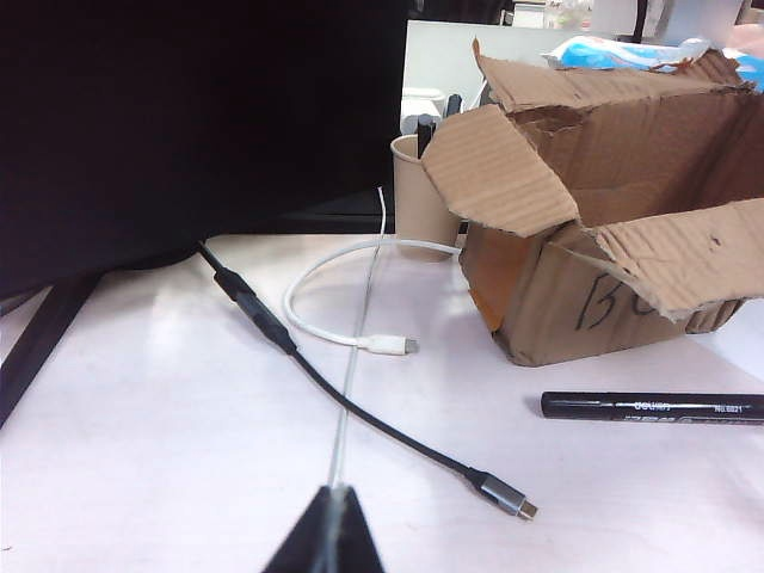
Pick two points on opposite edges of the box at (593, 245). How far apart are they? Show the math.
Physical size ≈ 19.3 cm
Opposite edges: (593, 71), (593, 355)
Apparent size = 355 − 71 = 284 px
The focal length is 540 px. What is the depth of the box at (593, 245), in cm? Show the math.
Distance from the camera = focal length × physical size ÷ apparent size = 540 × 19.3 ÷ 284 = 36.7 cm
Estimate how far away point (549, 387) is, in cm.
34.5
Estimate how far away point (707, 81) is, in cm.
37.9
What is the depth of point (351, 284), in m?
0.434
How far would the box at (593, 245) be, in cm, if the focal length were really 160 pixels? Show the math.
Distance from the camera = focal length × physical size ÷ apparent size = 160 × 19.3 ÷ 284 = 10.9 cm
